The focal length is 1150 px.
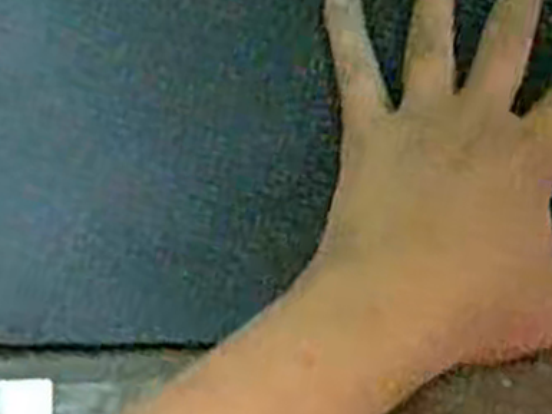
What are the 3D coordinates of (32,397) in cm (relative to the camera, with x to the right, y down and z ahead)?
(-9.3, 7.4, 46.1)

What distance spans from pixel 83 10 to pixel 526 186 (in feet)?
0.690

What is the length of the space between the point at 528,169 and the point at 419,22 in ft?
0.258

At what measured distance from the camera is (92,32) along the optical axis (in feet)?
1.684

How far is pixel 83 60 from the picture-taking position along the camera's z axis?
511 mm

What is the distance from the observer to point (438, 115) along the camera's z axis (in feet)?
1.453

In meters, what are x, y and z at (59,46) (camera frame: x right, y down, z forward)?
(-0.093, -0.070, 0.512)

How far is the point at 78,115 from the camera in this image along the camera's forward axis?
0.505 m

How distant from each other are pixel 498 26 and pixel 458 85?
3.4 cm

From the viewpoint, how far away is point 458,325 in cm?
41.7

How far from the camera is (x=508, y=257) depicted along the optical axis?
1.412ft

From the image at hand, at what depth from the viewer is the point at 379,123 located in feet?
1.467

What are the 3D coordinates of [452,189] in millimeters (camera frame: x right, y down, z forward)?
(67, -6, 429)

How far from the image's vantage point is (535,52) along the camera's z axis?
0.461 metres

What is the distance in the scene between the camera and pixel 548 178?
17.40 inches
